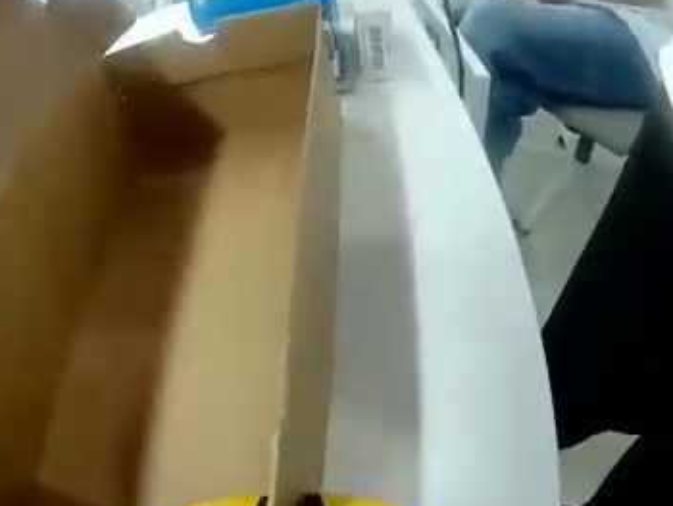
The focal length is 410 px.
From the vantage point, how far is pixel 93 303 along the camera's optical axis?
19.9cm

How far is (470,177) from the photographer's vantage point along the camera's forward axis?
0.23 metres

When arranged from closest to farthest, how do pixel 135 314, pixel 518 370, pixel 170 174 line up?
pixel 518 370 < pixel 135 314 < pixel 170 174

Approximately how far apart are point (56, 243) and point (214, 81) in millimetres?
143

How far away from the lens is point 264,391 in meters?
0.16

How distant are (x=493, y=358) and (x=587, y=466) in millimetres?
937

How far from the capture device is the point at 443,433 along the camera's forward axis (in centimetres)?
15.0

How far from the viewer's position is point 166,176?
257 mm

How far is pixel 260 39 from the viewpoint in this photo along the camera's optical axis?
226 millimetres

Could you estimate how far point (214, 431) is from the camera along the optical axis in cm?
15.4

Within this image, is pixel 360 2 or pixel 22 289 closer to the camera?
pixel 22 289

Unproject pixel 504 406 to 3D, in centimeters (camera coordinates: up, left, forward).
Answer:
(-6.1, -7.3, 15.3)

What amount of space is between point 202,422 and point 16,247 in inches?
4.86

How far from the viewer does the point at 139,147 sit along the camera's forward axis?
0.26m

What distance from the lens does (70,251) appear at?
18.8cm

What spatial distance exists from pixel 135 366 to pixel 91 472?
5.8 centimetres

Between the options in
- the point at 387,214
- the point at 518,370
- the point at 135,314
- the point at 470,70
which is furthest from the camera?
the point at 470,70

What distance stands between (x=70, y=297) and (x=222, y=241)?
0.09 meters

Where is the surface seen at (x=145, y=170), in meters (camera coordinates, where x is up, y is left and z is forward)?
(0.063, 0.133, 0.264)

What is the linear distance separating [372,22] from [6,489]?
1.197 ft

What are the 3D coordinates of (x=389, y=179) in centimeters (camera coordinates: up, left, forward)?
(4.4, -3.2, 23.9)

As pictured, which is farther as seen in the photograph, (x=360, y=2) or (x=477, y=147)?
(x=360, y=2)
